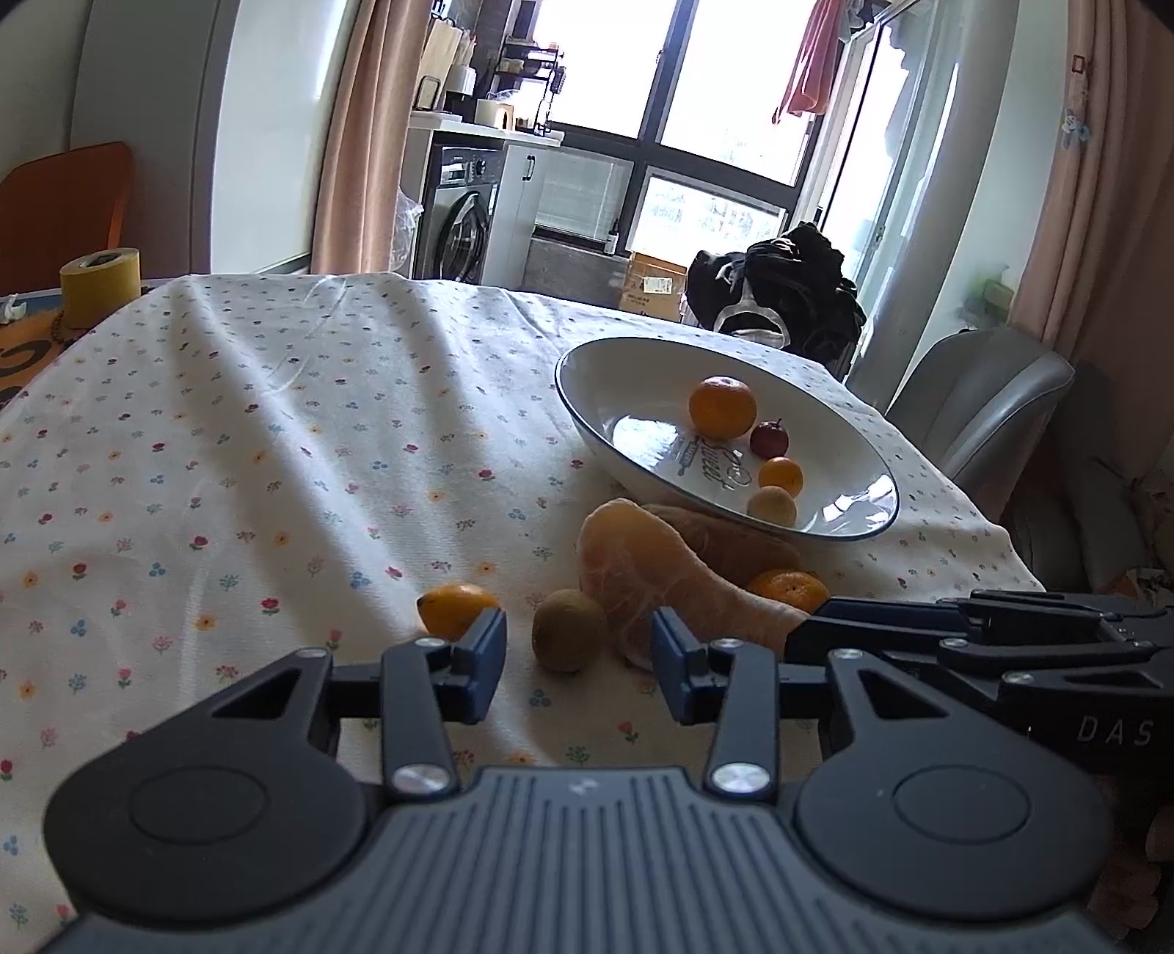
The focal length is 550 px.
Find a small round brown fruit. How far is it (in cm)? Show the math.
Pixel: (569, 637)
Opposite edges: (570, 589), (570, 673)
Span in pixels = 673 − 589 = 84 px
Actual span ≈ 2.9 cm
Depth = focal length × actual span ÷ span in pixels = 550 × 2.9 ÷ 84 = 19.0 cm
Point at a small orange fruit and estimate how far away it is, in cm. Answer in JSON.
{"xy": [780, 472], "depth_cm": 28.7}
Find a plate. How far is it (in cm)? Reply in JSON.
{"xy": [625, 392], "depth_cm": 33.7}
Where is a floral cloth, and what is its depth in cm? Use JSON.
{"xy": [242, 475], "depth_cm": 21.3}
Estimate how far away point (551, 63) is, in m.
2.13
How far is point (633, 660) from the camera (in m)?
0.19
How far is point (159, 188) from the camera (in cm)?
63.7
